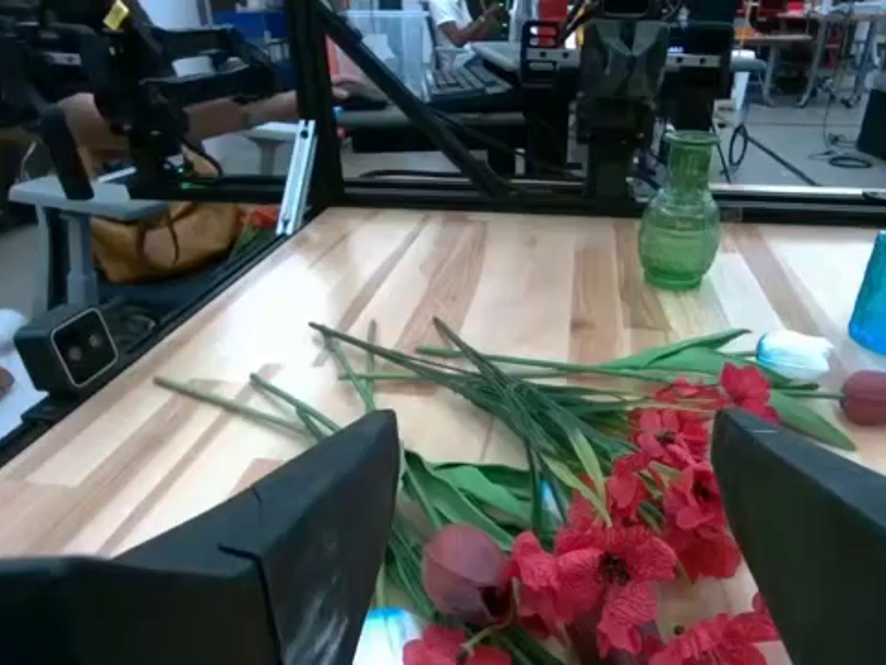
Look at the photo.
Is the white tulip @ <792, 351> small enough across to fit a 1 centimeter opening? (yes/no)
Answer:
no
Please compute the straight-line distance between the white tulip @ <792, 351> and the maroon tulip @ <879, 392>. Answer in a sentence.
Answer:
Measured point to point, the white tulip @ <792, 351> and the maroon tulip @ <879, 392> are 5.4 centimeters apart.
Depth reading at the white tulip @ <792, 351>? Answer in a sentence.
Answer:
From the lens, the white tulip @ <792, 351> is about 38.9 centimeters away.
